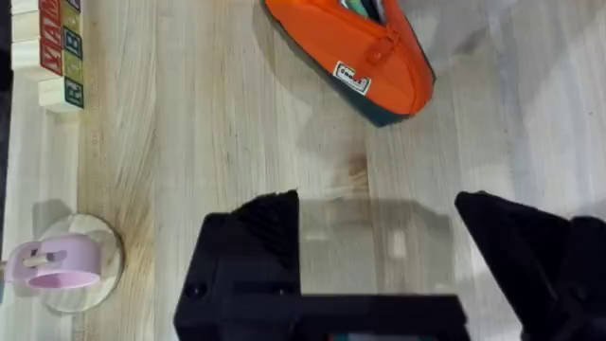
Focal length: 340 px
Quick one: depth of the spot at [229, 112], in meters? Approximately 0.376m
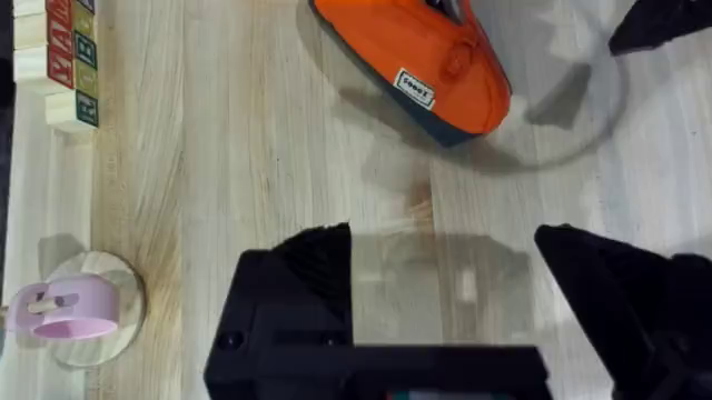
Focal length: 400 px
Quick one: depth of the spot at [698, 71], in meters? Approximately 0.344m
